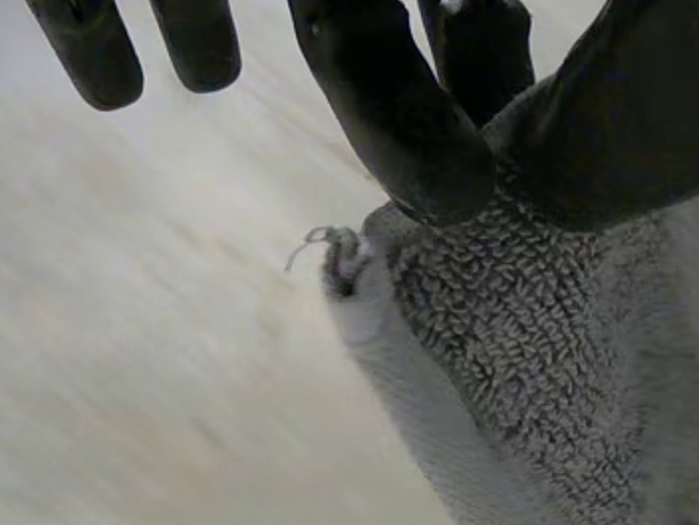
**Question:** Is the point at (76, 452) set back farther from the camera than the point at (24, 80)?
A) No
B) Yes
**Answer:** A

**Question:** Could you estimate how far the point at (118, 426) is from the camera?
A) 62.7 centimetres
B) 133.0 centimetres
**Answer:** A

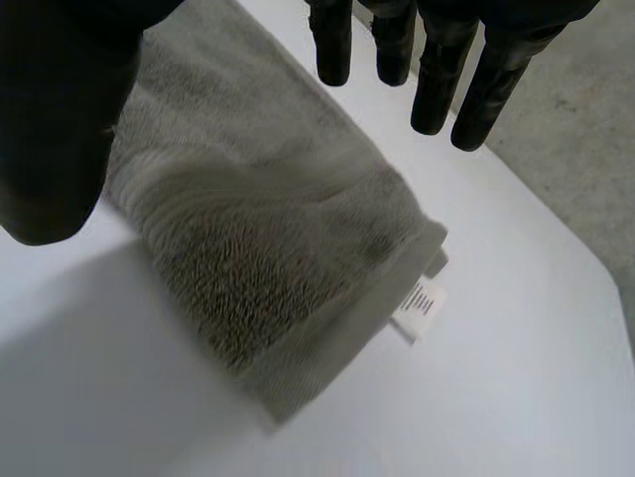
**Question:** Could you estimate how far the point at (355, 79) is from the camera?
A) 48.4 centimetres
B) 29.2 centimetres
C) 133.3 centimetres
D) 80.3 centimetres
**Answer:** A

